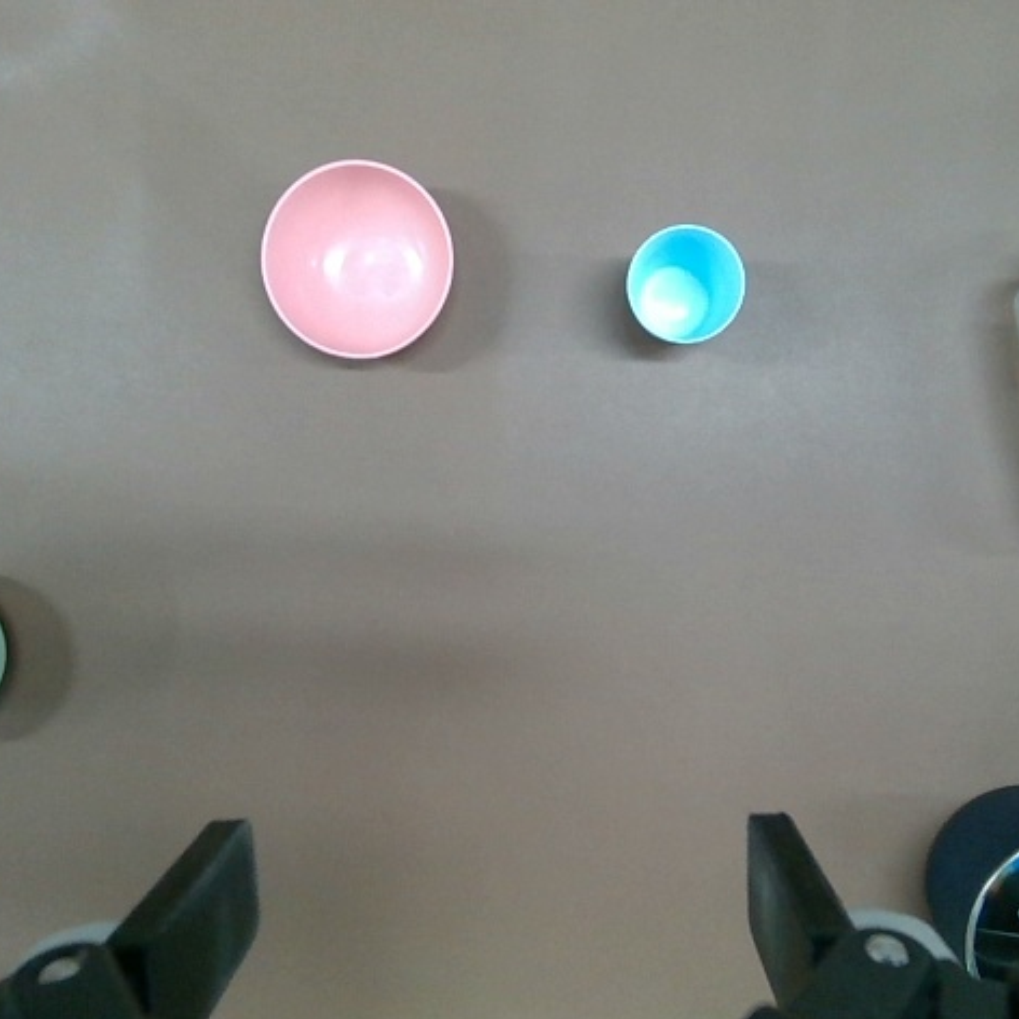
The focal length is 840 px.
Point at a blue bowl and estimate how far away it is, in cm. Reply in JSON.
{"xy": [687, 279], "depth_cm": 62.0}
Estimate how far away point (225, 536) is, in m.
0.660
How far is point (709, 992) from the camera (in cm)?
68.2
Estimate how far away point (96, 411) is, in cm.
65.4
